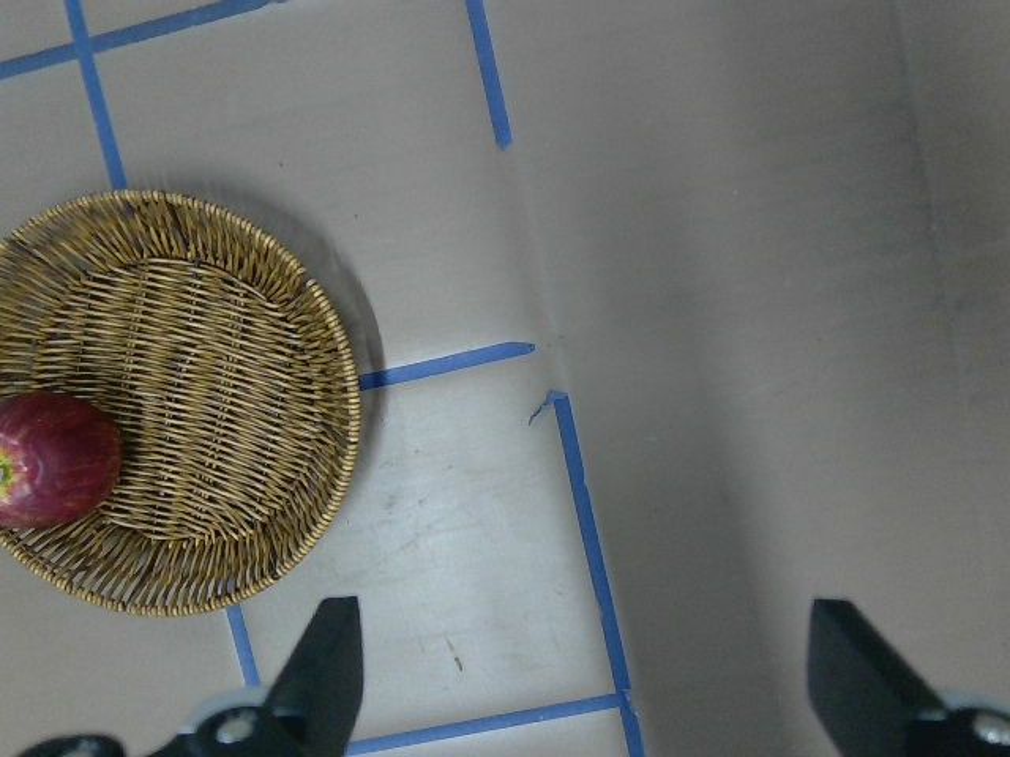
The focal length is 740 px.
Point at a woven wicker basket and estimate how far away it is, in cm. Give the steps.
Pixel: (152, 306)
Opposite edges: (179, 196), (179, 614)
Apparent span = 614 - 196 = 418 px
Physical span: about 24.5 cm
Distance from the camera = focal length * physical span / apparent span = 740 * 24.5 / 418 = 43.4 cm
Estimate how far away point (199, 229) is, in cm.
42.7
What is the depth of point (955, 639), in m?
0.47
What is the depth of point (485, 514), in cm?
46.7
